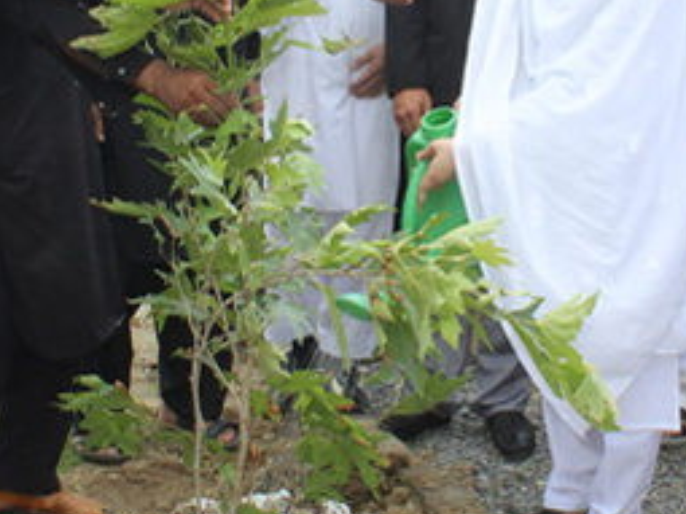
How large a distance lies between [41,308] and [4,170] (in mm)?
337

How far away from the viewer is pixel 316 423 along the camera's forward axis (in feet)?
9.13

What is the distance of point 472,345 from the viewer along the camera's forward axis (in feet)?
14.3

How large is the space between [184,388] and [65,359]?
82cm

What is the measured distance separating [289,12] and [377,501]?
159 cm

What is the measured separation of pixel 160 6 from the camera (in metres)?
2.51

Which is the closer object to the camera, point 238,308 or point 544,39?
point 238,308

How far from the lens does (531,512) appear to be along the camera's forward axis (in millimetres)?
3806

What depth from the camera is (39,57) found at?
334cm

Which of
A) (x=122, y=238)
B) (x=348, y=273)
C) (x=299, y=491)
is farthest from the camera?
(x=122, y=238)

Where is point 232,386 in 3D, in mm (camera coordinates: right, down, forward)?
(-214, 253, 2837)

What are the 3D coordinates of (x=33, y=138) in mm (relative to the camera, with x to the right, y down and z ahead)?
(-699, -270, 3300)

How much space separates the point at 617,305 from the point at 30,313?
1366 mm

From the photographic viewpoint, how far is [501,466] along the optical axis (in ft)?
13.6

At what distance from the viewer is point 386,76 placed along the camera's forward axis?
4483 mm

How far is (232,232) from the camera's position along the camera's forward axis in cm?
262

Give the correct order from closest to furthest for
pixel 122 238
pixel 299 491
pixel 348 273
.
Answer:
1. pixel 348 273
2. pixel 299 491
3. pixel 122 238

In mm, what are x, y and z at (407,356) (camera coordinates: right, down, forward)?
(114, 173, 2493)

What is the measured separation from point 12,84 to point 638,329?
154cm

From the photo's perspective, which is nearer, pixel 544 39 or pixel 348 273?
pixel 348 273

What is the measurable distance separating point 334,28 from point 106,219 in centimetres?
134

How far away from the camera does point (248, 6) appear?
2.50m
